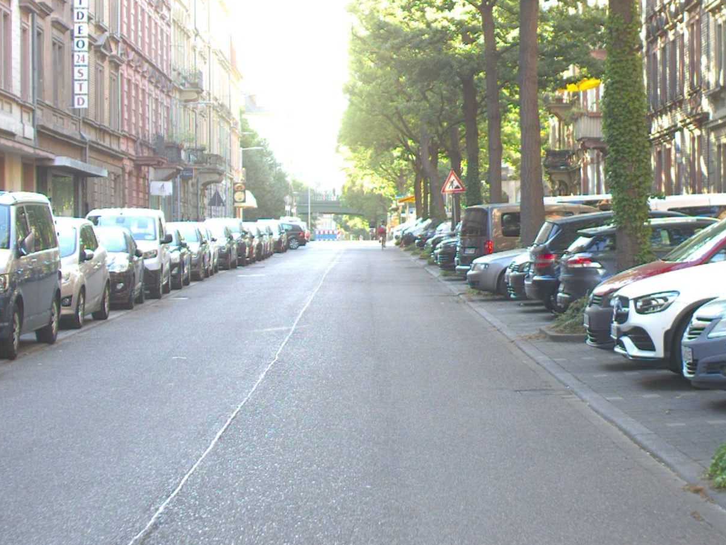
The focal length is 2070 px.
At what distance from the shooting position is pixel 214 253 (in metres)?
53.0

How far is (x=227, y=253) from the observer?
56804 millimetres

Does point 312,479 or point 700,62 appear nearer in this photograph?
point 312,479

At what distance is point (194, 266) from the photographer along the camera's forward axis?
4681 centimetres

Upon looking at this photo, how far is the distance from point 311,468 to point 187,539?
3106mm

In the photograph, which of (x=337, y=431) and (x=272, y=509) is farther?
(x=337, y=431)

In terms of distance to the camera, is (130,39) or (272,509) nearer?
(272,509)

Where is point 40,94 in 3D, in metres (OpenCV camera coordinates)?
(-8.97, -4.93, 57.87)

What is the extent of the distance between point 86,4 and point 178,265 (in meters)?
27.6

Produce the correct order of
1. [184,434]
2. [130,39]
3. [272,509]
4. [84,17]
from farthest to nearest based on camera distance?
[130,39], [84,17], [184,434], [272,509]

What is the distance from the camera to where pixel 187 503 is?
11285mm

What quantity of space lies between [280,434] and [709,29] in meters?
51.5

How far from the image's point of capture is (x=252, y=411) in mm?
16851

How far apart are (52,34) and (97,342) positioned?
34422 millimetres

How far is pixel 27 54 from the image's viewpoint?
183 feet

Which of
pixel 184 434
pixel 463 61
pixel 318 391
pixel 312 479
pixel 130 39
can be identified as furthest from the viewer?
pixel 130 39

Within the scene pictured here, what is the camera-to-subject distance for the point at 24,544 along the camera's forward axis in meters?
9.99

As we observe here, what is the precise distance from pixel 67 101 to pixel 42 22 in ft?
15.1

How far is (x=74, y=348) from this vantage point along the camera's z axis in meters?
26.1

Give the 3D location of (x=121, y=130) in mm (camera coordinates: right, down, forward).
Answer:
(-8835, -5163, 75947)

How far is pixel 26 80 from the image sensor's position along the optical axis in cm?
5577

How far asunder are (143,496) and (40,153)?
4710 centimetres

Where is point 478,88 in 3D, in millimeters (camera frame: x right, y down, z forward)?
(3934, -6210, 70291)
